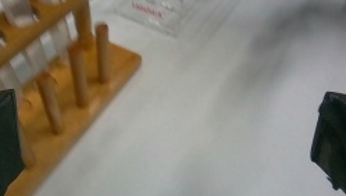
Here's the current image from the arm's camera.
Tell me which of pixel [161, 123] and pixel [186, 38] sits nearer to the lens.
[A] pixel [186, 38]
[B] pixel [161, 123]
[B]
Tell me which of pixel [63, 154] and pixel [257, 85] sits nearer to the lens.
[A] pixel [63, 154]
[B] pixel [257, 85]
[A]
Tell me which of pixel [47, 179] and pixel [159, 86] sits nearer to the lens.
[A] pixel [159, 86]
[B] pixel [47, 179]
[B]
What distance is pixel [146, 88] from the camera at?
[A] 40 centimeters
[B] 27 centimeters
[B]
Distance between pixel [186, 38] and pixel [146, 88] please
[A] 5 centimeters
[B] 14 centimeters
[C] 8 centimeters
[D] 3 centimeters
[C]
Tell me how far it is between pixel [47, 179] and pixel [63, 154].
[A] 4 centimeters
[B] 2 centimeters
[B]
